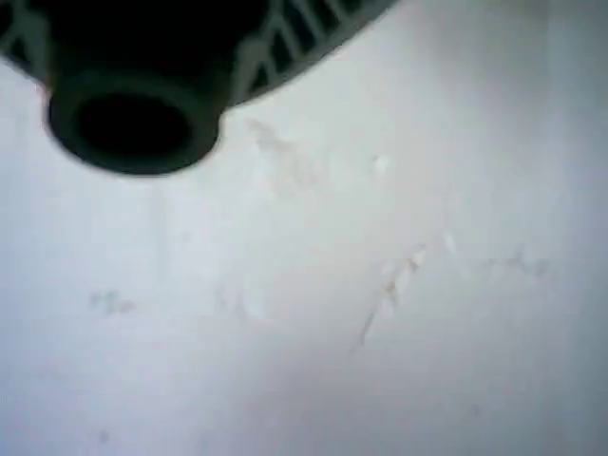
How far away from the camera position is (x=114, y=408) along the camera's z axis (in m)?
0.22

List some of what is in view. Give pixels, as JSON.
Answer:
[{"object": "black sleeve", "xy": [133, 129]}]

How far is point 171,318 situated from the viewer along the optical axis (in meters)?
0.22

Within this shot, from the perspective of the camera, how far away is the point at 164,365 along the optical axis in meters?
0.22

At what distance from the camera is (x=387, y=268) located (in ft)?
0.76

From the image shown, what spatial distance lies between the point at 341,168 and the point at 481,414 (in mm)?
166

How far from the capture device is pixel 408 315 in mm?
237

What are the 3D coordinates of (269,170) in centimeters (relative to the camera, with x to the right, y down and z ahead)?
(-2.3, -2.9, 21.6)

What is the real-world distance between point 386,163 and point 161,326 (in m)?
0.14

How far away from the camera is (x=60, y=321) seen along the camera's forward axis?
214 millimetres

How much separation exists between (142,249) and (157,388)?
0.07 meters

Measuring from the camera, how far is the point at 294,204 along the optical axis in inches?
8.65

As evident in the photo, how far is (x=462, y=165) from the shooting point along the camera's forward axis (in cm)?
22.7

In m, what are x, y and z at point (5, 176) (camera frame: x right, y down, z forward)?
(-0.145, -0.025, 0.202)

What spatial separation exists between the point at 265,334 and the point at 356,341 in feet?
0.16
